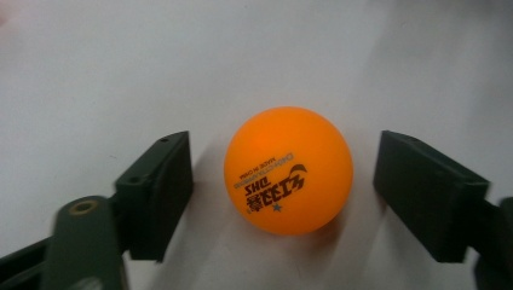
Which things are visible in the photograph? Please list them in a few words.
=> Orange ball, black gripper fingers, pale surface
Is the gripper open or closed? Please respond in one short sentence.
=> The gripper is open.
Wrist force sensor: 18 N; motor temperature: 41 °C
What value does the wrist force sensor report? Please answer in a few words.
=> 18 N
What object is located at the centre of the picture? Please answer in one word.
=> Ball
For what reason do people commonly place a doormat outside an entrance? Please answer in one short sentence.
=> It allows people to wipe dirt from their shoes before entering.
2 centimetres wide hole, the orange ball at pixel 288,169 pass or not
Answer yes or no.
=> no
